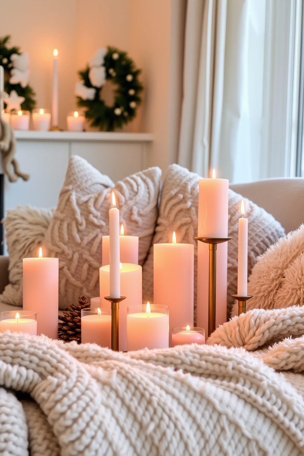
the waffle knit pillow seen at [186, 227] observed depth: 198 cm
the short pink pillar candle seen at [42, 292] observed depth: 148 cm
the green wreath seen at [122, 93] observed depth: 377 cm
the brass candlestick holder seen at [212, 278] observed depth: 146 cm
